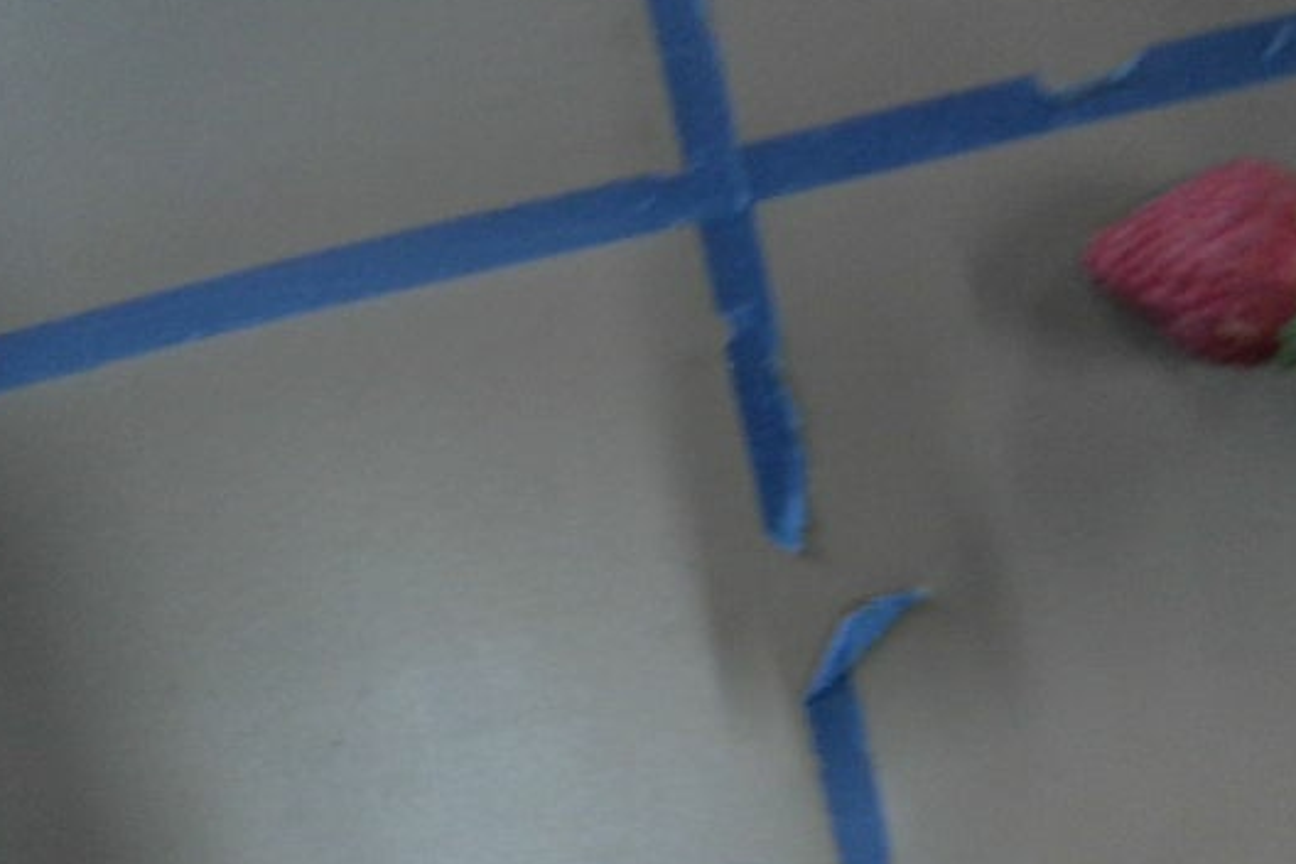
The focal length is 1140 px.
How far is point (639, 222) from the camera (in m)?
0.19
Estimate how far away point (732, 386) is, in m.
0.19
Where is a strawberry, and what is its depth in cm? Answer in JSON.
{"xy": [1233, 261], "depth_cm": 16.0}
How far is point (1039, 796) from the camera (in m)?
0.20
